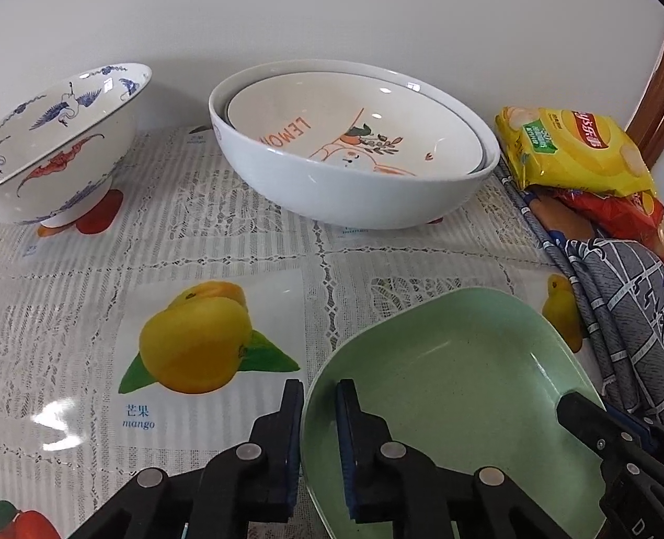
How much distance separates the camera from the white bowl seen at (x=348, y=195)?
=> approx. 6.0 inches
